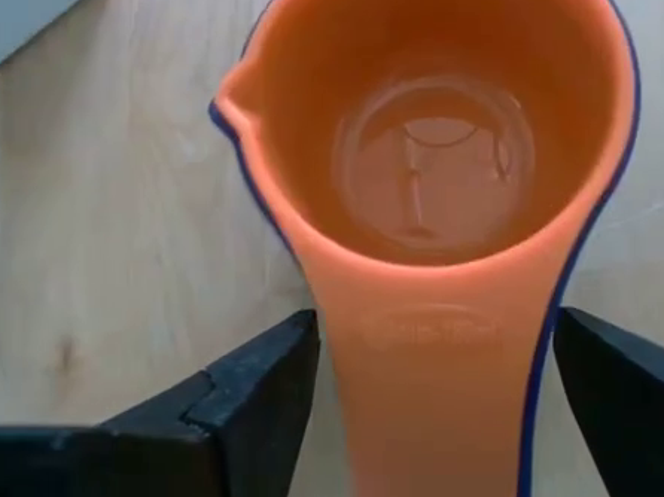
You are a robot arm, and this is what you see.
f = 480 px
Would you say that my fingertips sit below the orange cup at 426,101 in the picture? Yes.
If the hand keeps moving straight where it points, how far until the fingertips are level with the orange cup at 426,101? Along the tool axis, the orange cup at 426,101 sits beyond the tool tip by 41 millimeters.
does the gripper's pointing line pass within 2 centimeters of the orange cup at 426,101 No
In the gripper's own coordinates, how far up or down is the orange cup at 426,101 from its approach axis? The up/down move of the end effector in its own frame that lines it up with the orange cup at 426,101 is 46 millimeters up.
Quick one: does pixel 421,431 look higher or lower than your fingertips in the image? Pixel 421,431 is lower in the image.
